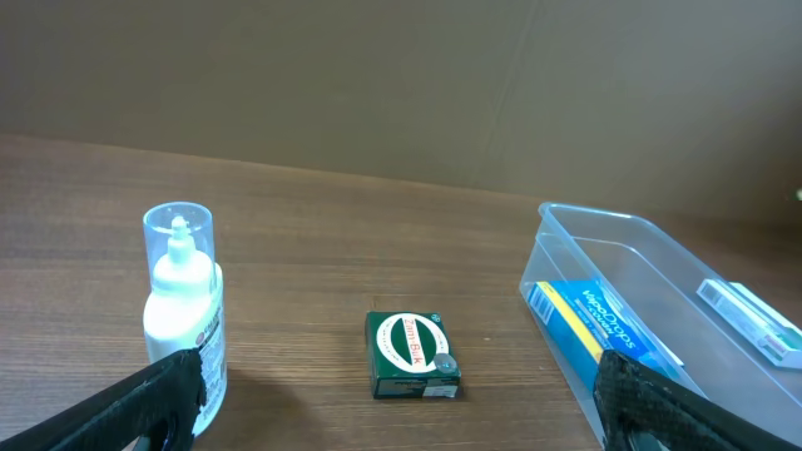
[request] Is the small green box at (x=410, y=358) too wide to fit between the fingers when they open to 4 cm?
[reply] Yes.
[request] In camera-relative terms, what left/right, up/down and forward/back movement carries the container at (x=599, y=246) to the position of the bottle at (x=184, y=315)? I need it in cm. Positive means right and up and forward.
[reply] -31.1, -2.2, -23.1
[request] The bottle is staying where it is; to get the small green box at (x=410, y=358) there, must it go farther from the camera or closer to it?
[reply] closer
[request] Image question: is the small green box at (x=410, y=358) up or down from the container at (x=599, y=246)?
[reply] down
